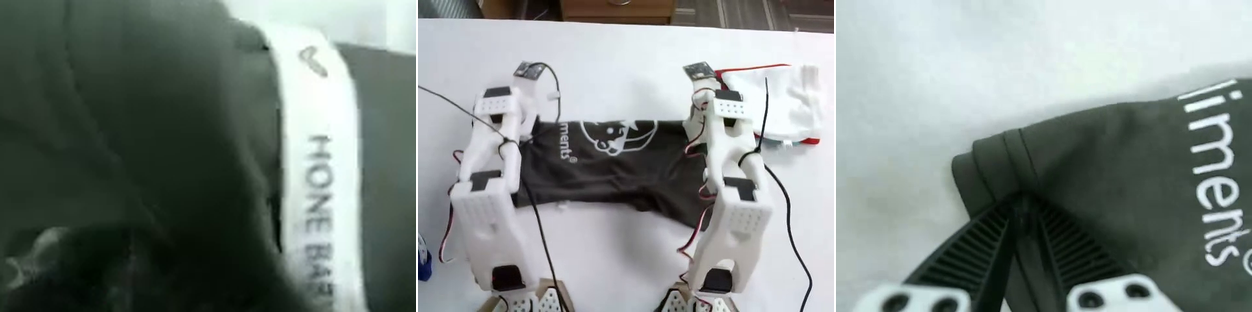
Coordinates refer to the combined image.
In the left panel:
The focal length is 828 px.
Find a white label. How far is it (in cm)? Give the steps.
Location: (313, 183)
Edge pixels: (282, 188), (361, 179)
Size in the image = sqrt((361 - 282)^2 + (188 - 179)^2) = 80 px
Actual size: about 1.1 cm
Depth = focal length * actual size / size in the image = 828 * 1.1 / 80 = 11.4 cm
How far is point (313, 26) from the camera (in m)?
0.122
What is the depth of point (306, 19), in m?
0.121
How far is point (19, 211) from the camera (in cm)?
12.5
